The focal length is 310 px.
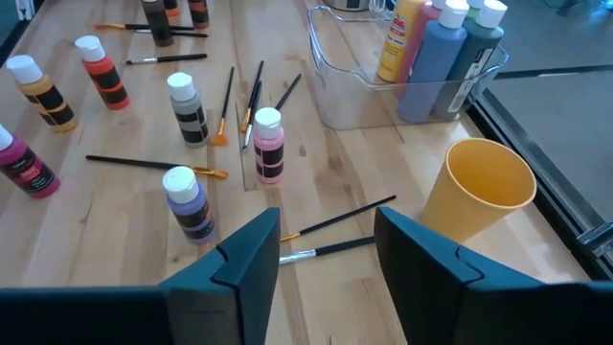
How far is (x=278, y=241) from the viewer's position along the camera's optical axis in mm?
99

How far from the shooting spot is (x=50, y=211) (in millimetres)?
348

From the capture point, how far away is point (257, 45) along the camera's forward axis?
1.892 feet

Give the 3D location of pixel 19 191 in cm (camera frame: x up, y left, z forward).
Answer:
(-2.5, 33.3, 36.0)

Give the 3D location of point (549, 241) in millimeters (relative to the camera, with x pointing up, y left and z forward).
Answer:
(-84, -289, 363)

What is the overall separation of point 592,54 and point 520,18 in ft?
1.986

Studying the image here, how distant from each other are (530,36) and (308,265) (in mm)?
2965

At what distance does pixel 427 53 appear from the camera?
0.388m

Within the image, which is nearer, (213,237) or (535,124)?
(213,237)

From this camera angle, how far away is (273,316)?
11.63 inches

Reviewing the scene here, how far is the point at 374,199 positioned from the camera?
0.384 m

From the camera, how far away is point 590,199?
57.97 inches

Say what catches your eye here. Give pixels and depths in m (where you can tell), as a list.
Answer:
- orange cup [478, 193]
- brush [334, 219]: 0.361 m

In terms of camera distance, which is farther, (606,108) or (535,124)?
(606,108)

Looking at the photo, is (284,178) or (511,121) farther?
(511,121)

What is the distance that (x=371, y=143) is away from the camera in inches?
17.43

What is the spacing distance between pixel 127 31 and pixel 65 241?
42.9cm

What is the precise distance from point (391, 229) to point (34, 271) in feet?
1.229
